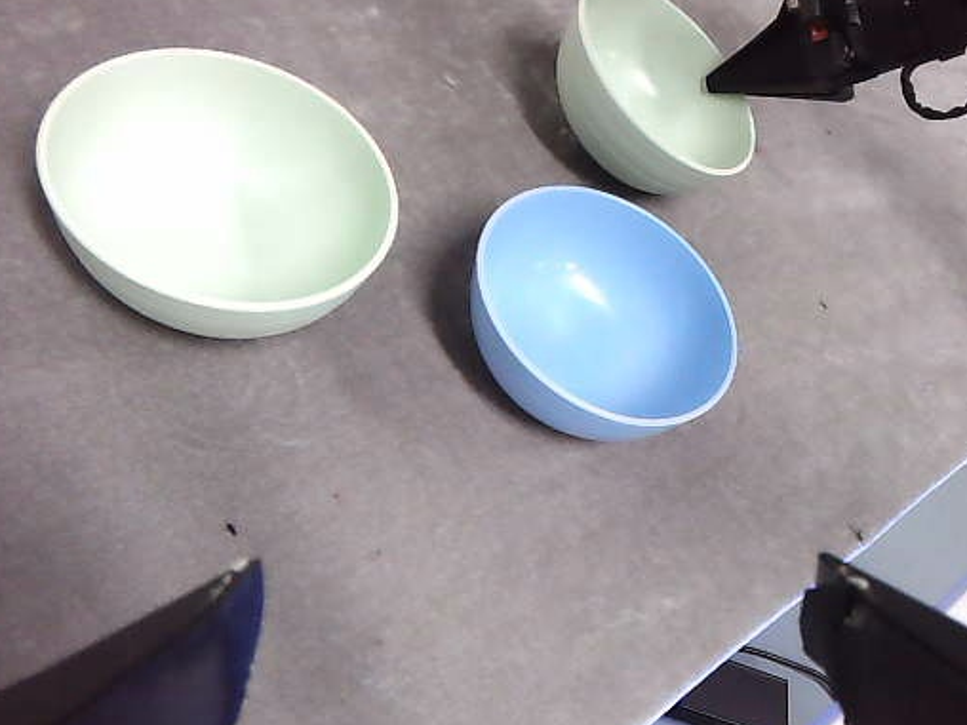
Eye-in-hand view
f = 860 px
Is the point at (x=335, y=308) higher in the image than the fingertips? Yes.
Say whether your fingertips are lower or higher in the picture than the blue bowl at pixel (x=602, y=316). In the picture, the fingertips appear lower than the blue bowl at pixel (x=602, y=316).
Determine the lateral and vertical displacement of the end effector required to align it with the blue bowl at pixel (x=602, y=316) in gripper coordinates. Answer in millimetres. It's 35 mm to the right and 42 mm down in the gripper's frame.
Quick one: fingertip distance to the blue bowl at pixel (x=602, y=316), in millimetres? Something like 340 mm.
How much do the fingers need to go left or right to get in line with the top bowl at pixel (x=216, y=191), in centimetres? Best guess: 14.8 cm to the left.
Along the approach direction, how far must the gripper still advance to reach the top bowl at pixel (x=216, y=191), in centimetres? 29.6 cm ahead.
